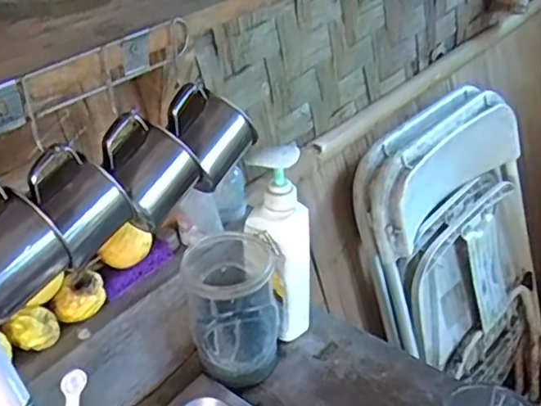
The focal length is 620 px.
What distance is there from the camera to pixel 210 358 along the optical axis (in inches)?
26.75

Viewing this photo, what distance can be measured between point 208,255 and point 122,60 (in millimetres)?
317

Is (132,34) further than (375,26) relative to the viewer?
No

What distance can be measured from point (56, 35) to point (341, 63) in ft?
2.061

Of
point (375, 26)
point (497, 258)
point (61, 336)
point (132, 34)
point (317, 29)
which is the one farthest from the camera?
point (497, 258)

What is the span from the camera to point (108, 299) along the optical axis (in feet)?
2.163

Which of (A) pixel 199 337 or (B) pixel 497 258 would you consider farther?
(B) pixel 497 258

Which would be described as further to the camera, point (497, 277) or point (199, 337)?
point (497, 277)

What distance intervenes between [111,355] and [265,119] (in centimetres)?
39.0

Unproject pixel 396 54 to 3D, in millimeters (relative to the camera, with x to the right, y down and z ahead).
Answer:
(221, -261, 1106)

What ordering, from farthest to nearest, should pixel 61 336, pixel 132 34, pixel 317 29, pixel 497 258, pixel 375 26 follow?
pixel 497 258, pixel 375 26, pixel 317 29, pixel 61 336, pixel 132 34

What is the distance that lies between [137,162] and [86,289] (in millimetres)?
208

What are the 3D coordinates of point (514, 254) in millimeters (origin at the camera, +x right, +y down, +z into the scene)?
(498, 105, 1298)

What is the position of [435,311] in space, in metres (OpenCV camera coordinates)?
(0.283, 0.187, 1.087)

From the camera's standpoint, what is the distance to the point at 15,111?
391 mm

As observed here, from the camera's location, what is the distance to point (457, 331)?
3.738 ft

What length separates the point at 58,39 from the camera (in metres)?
0.443

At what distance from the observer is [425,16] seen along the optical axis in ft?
3.835

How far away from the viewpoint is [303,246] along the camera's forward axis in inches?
27.45

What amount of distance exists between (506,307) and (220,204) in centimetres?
70.5

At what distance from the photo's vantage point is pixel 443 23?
122.4 cm

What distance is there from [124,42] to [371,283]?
2.318 ft

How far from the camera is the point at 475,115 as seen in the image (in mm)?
1124
